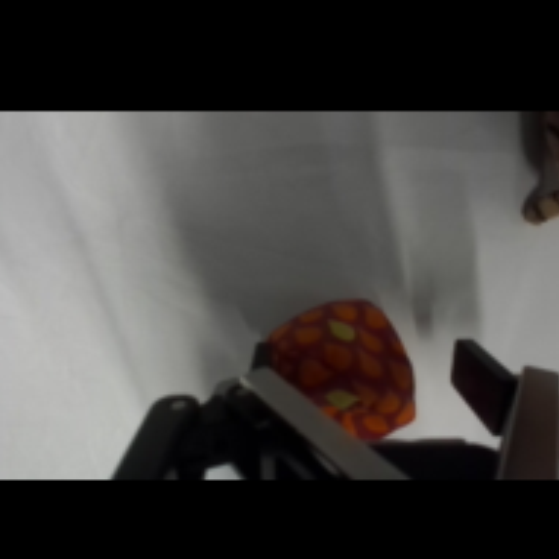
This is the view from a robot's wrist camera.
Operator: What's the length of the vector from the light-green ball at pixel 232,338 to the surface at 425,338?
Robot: I don't see any light-green ball in this image.
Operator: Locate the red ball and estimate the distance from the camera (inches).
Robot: 343,367, 5.1 inches
